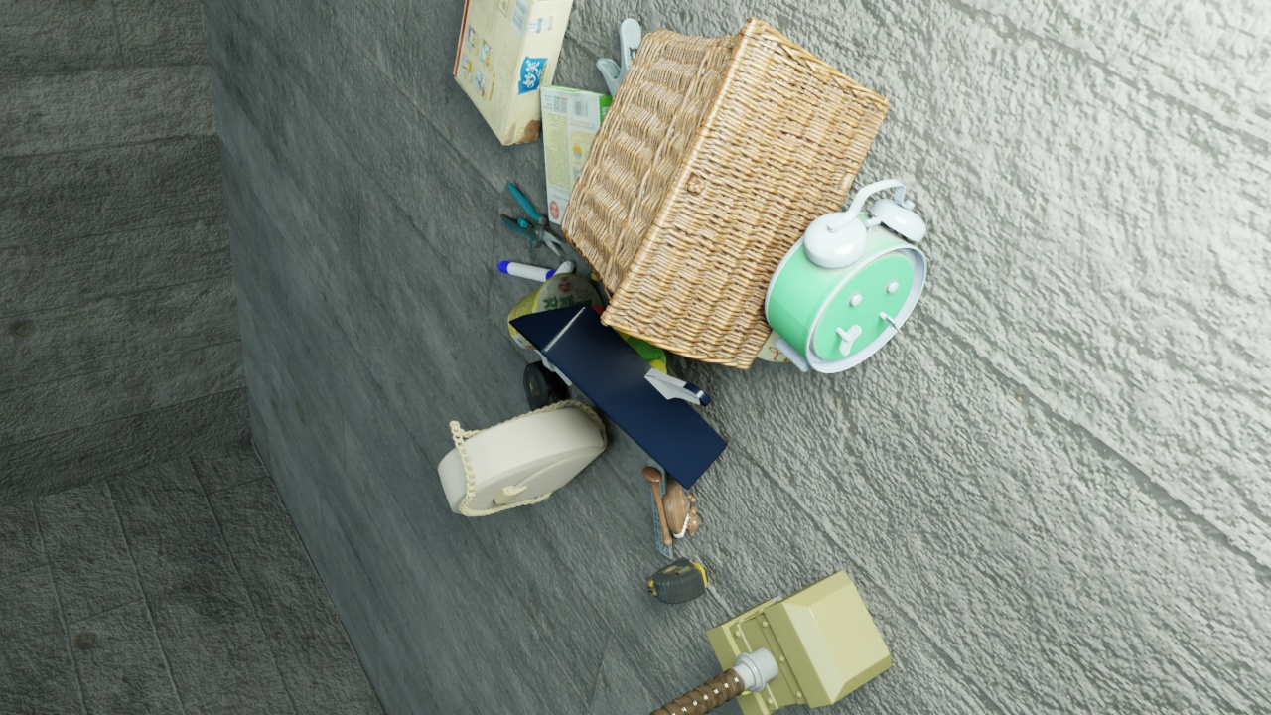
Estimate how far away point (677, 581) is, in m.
1.08
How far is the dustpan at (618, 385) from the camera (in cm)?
99.1
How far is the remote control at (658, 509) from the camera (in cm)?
114.4
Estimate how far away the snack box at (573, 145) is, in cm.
109.1
